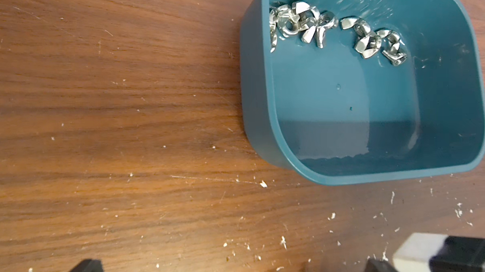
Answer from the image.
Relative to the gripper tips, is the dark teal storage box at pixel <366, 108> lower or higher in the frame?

higher

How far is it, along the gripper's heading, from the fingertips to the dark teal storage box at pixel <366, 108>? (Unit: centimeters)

19.9

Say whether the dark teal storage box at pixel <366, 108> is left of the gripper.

nope

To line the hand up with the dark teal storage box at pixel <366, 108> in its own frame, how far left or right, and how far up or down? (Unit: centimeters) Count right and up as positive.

14.6, -4.0

